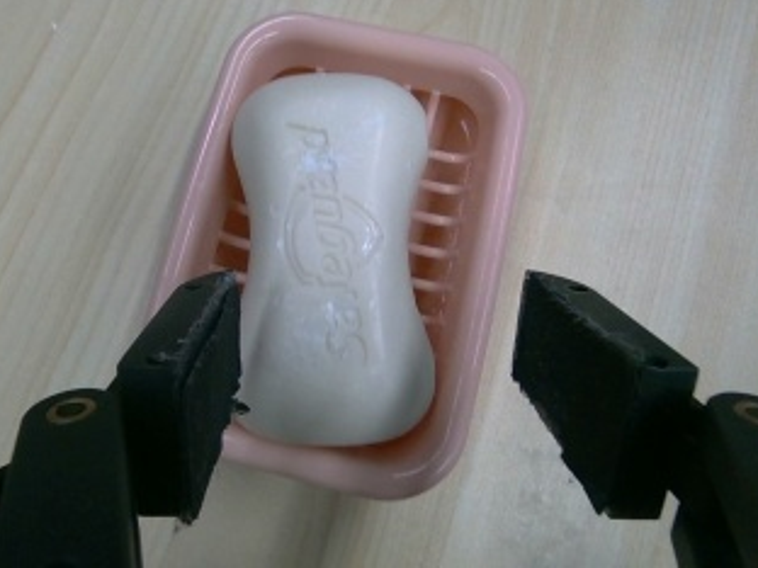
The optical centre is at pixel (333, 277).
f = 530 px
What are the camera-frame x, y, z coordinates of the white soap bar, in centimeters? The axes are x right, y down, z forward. (0.1, -0.4, 11.9)
